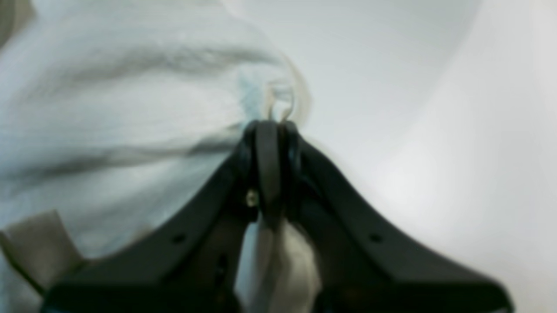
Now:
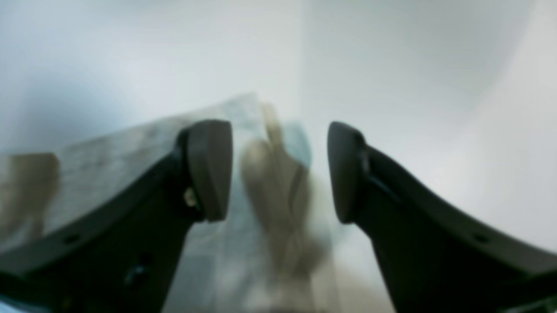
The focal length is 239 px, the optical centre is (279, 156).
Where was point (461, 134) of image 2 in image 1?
[415, 136]
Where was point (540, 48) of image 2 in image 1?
[479, 47]
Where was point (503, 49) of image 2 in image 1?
[444, 48]
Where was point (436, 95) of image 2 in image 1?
[385, 97]
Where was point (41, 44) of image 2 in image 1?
out of view
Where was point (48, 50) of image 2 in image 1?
out of view
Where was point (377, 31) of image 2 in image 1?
[317, 34]
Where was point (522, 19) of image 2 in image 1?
[459, 19]
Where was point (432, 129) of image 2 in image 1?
[384, 132]
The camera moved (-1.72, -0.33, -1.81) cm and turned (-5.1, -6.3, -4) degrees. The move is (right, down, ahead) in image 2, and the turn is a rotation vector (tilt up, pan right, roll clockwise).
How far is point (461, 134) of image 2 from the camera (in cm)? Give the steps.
In image 1: (415, 136)
Lens distortion: small
With the camera's turn undone = (415, 136) rotated by (5.1, 6.3, 4) degrees = (456, 123)
Disparity in y = 123 − 134 = -11 px
Pixels from centre = 123 − 156 = -33 px
Depth = (focal length × move down − pixels from centre × move ahead) / disparity = (239 × (-0.33) − (-33) × (-1.81)) / (-11) = (-78.87 − 59.73) / (-11) = -138.6 / (-11) = 12.6 cm
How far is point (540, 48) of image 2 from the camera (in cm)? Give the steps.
In image 1: (479, 47)
Lens distortion: too large to triangulate
Depth ≈ 13.4 cm
